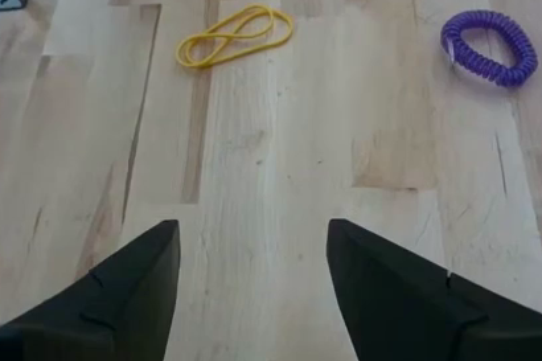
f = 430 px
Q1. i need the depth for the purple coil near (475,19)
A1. 10.1 inches

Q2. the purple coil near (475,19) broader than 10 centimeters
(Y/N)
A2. N

